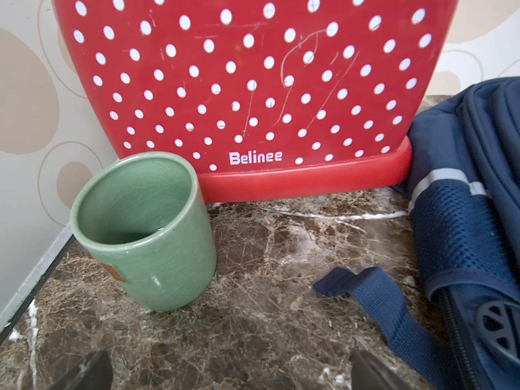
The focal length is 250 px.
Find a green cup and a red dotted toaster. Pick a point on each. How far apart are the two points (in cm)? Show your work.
Green cup: pixel (141, 226), depth ≈ 21.5 cm
Red dotted toaster: pixel (279, 91), depth ≈ 16.7 cm
Gap across the image ≈ 13.9 cm
Depth gap = 21.5 - 16.7 = 4.8 cm
Straight-line distance = √(gap across the image² + depth gap²) = √(13.9² + 4.8²) = 14.7 cm
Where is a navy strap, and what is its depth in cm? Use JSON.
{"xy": [370, 286], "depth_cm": 16.1}
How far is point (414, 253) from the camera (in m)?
0.19
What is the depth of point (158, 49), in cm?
15.4
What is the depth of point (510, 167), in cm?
17.3
